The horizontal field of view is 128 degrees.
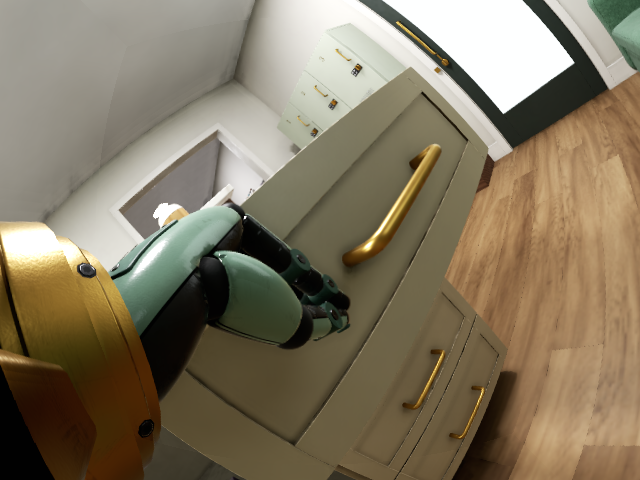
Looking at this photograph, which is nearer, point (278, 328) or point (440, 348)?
point (278, 328)

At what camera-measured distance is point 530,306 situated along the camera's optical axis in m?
0.842

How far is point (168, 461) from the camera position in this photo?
0.707 metres

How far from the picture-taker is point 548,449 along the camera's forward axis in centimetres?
41.8

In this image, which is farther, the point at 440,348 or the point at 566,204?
the point at 566,204

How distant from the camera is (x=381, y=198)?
0.255 meters

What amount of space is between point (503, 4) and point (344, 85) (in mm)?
1314

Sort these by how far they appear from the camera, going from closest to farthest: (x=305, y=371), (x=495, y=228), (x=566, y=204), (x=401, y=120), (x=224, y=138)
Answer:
(x=305, y=371) → (x=401, y=120) → (x=566, y=204) → (x=495, y=228) → (x=224, y=138)

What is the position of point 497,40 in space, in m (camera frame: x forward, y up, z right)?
(1.320, 1.332, 1.185)

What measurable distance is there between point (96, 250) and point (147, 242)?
264.4cm

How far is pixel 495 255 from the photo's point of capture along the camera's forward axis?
4.086 ft

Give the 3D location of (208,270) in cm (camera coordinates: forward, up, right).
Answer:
(7.4, -0.8, -3.1)

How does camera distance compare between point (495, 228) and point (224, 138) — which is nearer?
point (495, 228)

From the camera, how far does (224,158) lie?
4509 millimetres

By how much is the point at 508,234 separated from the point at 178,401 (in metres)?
1.544

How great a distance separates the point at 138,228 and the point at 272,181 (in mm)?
4567

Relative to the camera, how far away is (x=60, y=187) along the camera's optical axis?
173.8 cm

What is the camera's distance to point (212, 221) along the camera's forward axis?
9.2cm

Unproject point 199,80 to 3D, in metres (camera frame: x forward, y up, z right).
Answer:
(2.493, 1.671, -1.263)

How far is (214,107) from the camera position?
9.132 ft

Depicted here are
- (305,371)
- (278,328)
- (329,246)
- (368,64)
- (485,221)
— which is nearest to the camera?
(278,328)

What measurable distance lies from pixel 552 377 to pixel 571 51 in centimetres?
188.7

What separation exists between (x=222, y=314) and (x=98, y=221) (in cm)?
273.2
